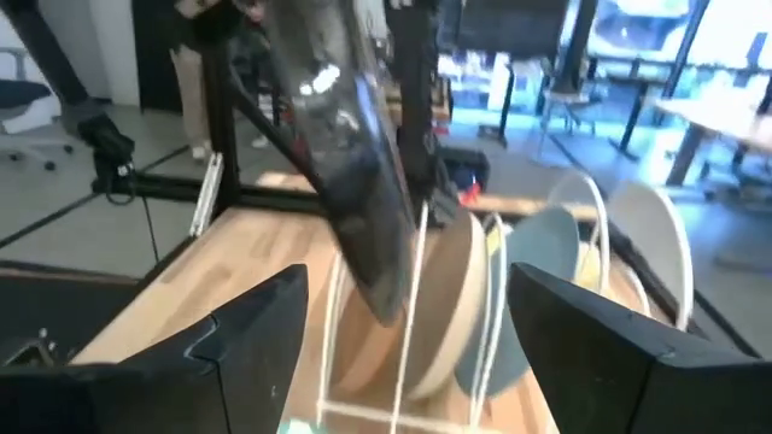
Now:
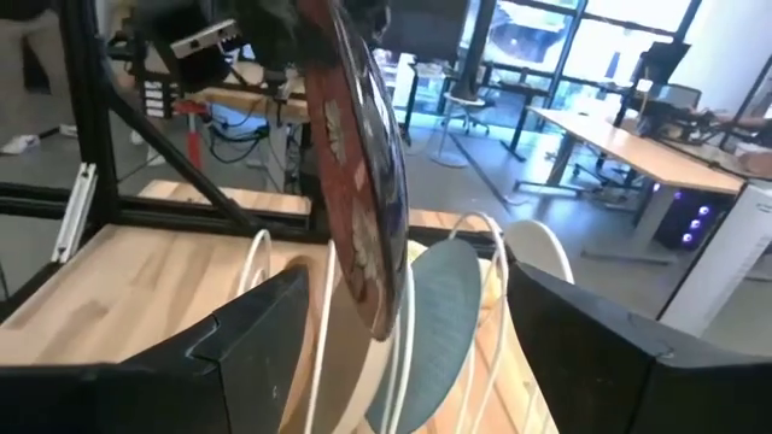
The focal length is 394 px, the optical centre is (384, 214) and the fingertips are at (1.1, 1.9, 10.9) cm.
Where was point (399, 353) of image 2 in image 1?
[490, 314]
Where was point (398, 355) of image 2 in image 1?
[489, 315]
